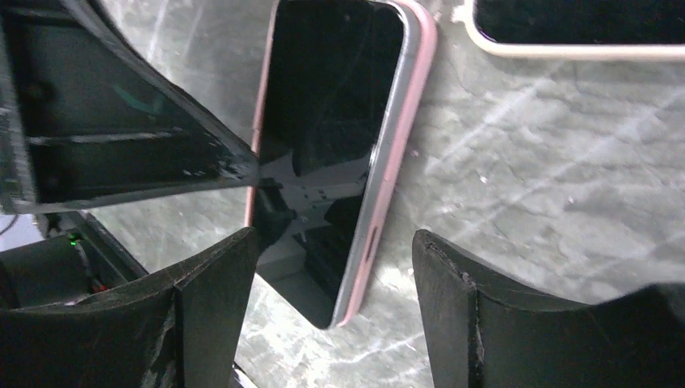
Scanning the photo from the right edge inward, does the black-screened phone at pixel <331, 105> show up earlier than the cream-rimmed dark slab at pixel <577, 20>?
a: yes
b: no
b
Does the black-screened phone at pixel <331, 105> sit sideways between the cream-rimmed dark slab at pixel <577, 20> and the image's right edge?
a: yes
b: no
b
